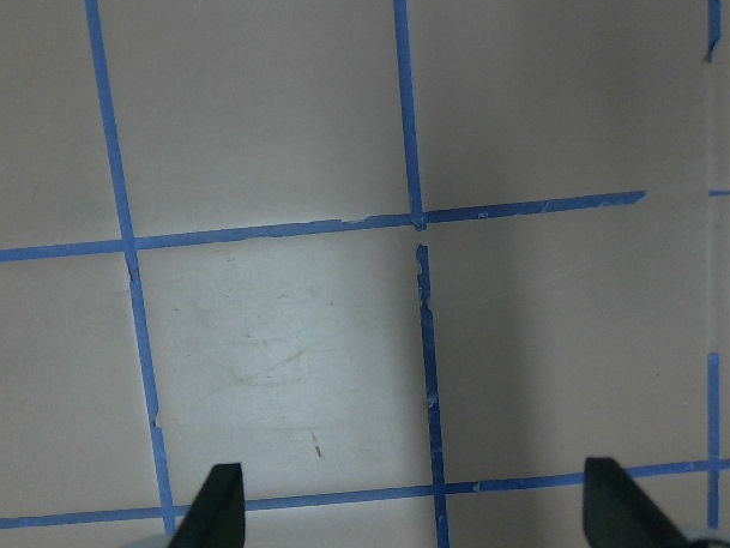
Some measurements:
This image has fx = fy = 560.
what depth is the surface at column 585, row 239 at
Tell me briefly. Somewhere near 18.0 inches.
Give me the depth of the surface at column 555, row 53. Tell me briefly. Looks like 17.1 inches.
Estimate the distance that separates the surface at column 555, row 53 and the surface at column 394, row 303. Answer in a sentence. My estimate is 9.3 inches.
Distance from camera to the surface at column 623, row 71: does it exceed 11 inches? Yes.
